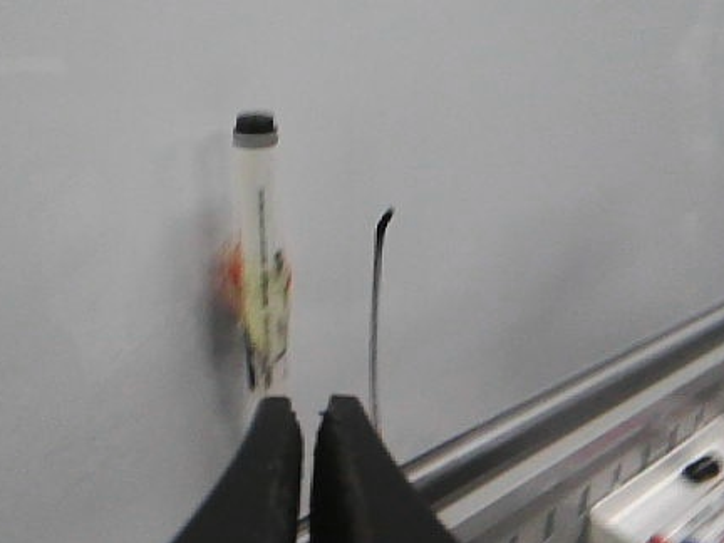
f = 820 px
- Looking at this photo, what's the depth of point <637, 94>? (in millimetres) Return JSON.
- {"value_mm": 463}
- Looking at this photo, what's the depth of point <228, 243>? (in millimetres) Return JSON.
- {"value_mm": 297}
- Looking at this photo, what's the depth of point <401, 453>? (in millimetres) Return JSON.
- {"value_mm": 413}
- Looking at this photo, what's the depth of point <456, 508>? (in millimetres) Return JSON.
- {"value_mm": 472}
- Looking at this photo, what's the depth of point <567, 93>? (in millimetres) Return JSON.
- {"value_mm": 415}
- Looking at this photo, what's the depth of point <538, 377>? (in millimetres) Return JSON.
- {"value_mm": 485}
